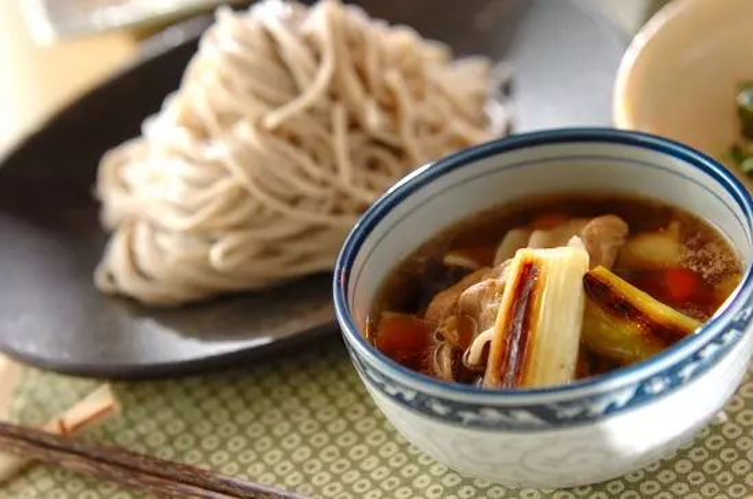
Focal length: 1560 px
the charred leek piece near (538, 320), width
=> 22 millimetres
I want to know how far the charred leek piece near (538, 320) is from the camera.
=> 410 millimetres
